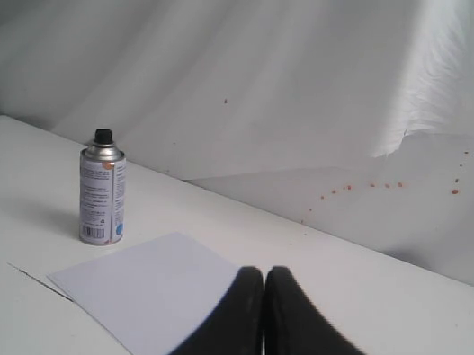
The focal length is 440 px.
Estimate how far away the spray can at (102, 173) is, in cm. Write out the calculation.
Physical span ≈ 16.3 cm
Edge pixels: (101, 244), (103, 129)
Apparent span = √((103 − 101)² + (244 − 129)²) = 115 px
Distance from the camera = focal length × physical span ÷ apparent span = 440 × 16.3 ÷ 115 = 62.4 cm
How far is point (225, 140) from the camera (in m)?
0.81
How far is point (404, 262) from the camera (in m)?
0.73
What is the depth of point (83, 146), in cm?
99.4
